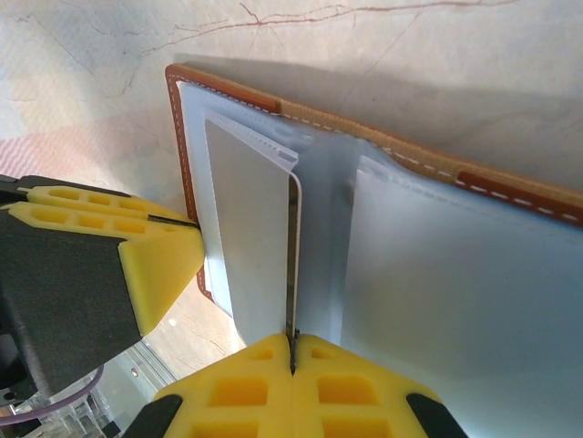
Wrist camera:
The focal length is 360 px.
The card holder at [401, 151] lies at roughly 2.9 in from the camera.
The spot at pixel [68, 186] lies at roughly 5.5 in from the camera.
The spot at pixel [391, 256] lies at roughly 3.3 in from the camera.
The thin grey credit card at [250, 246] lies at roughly 4.2 in from the camera.
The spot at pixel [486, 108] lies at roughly 2.5 in from the camera.
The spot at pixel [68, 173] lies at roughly 10.0 in from the camera.
